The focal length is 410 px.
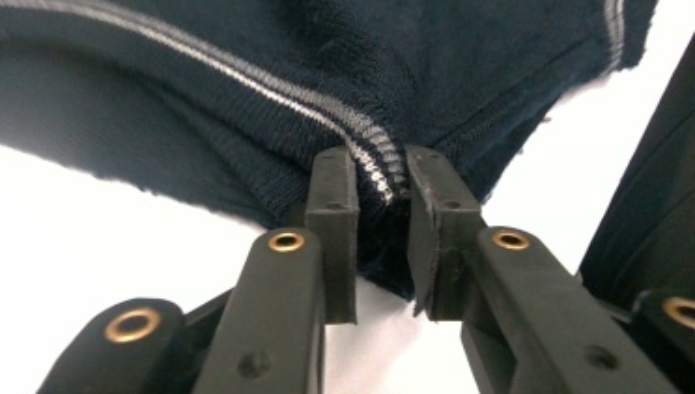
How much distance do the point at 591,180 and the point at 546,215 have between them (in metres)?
0.025

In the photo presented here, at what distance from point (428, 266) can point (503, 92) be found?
78mm

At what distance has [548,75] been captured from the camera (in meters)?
0.140

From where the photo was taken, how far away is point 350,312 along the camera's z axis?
87 mm

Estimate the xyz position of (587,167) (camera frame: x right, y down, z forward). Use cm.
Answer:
(8.6, -1.1, 14.3)

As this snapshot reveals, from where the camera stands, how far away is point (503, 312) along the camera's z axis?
64 millimetres

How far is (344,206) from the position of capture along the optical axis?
8.3 cm

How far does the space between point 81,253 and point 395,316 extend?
91 mm

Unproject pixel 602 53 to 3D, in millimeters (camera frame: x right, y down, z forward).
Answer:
(94, -53, 149)

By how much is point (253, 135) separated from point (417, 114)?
50 mm

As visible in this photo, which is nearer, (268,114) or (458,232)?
(458,232)

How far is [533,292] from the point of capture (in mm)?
62

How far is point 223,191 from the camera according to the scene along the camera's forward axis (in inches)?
4.53

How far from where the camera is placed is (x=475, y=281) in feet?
0.253

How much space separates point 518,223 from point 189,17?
130 millimetres

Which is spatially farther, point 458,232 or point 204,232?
point 204,232

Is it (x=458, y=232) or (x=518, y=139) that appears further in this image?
(x=518, y=139)

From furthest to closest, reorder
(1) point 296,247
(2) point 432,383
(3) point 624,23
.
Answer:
(3) point 624,23 → (2) point 432,383 → (1) point 296,247

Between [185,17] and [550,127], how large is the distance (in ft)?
0.443

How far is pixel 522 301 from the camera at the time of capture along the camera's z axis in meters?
0.060

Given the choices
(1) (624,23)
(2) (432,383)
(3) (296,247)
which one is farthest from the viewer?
(1) (624,23)

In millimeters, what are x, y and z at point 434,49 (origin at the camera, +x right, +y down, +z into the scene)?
(30, -51, 141)

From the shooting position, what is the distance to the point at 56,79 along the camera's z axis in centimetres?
14.3
